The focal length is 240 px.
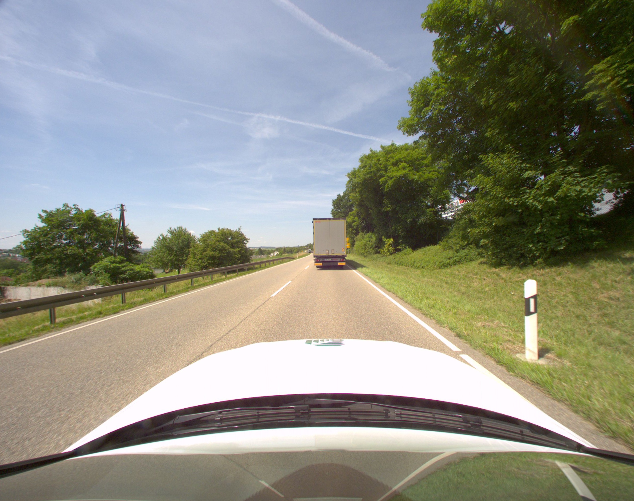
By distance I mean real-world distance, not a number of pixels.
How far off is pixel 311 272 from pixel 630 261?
1419 cm

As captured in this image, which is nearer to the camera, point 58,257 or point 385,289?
point 385,289

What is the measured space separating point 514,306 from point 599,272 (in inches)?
175

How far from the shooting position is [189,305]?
288 inches

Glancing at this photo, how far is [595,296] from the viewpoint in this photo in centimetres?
647

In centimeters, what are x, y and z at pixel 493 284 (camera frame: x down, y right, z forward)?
(140, 698, 964)

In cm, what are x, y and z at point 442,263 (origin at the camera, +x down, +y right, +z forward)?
(90, 782, 1528)

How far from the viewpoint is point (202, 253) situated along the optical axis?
790 inches

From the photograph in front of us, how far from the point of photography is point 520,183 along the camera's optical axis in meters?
9.89

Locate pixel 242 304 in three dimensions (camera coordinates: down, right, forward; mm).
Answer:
(1646, -2387, 7193)

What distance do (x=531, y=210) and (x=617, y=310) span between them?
5.70 m

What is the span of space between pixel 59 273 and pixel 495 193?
35.7m

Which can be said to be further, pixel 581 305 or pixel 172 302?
pixel 172 302

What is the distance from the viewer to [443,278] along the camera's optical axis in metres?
12.3

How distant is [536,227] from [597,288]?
367cm

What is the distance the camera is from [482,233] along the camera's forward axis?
13.6 meters

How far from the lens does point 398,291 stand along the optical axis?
8181mm

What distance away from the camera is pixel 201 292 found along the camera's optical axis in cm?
995

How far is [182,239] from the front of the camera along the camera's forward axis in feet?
119

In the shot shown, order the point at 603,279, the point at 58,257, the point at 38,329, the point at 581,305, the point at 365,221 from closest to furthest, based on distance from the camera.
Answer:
the point at 38,329
the point at 581,305
the point at 603,279
the point at 58,257
the point at 365,221

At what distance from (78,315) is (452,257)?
1783 centimetres

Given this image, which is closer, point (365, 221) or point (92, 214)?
point (92, 214)

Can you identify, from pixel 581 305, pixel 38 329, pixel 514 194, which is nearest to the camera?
pixel 38 329
